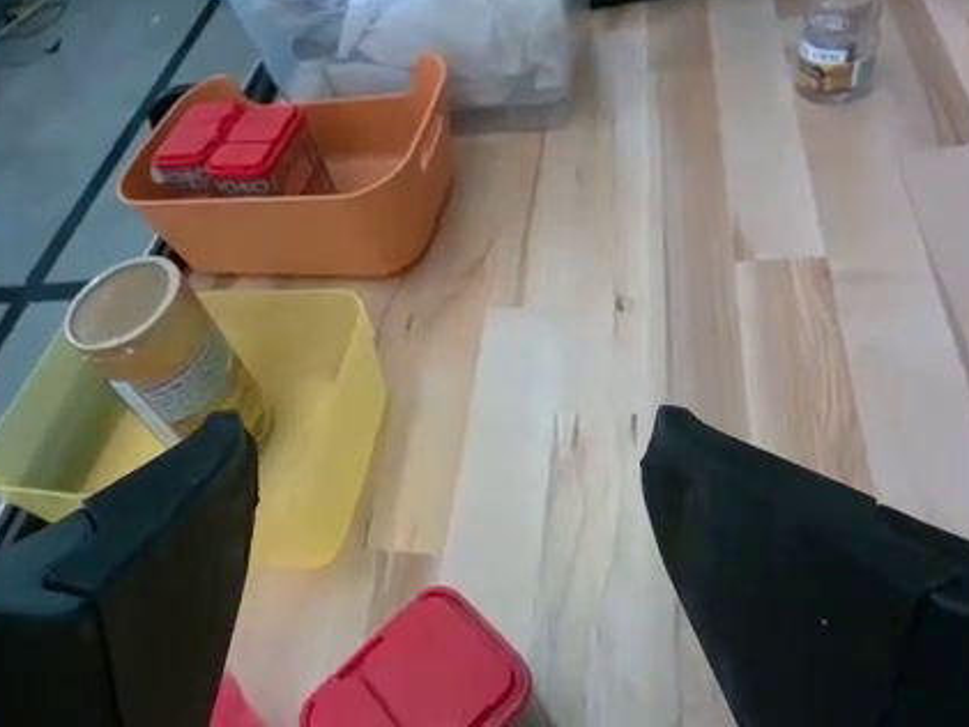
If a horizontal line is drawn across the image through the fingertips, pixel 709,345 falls above it.
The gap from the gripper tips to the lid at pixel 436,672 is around 0.150 m.
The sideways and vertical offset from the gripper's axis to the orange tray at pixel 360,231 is 0.023 m to the left and 0.045 m down.
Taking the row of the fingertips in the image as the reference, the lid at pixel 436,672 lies below it.
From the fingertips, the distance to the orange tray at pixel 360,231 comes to 0.339 m.
